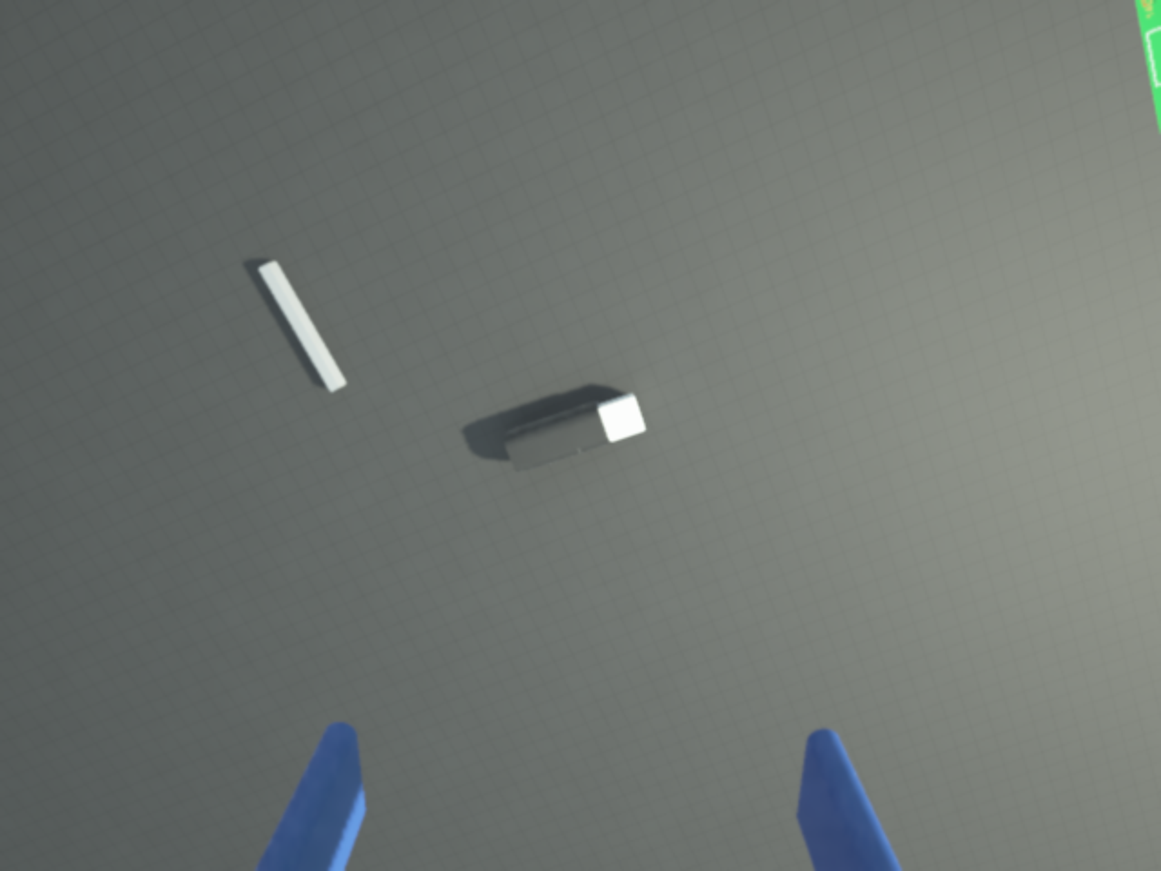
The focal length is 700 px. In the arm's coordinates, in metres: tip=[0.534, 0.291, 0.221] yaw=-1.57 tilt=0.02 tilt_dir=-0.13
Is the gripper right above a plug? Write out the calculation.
Plug: at (572, 432)
Where the gripper would land: (583, 445)
Gap right in the picture ≈ -0.004 m
Gap up in the picture ≈ 0.006 m
Picture right, in the arm's axes = (cos(yaw), sin(yaw)) = (cos(-1.57), sin(-1.57)) = (0.001, -1.000)
Picture up, in the arm's axes = (-sin(yaw), cos(yaw)) = (1.000, 0.001)
Move = gap right × picture right + gap up × picture up = -0.004 × (0.001, -1.000) + 0.006 × (1.000, 0.001) = (0.006, 0.004) m
New position = tip + move = (0.534, 0.291) + (0.006, 0.004) = (0.540, 0.295) m
Distance to move = √(0.006² + 0.004²) = 0.007 m
Lined up (within 0.02 m)? 0.007 < 0.02, so yes
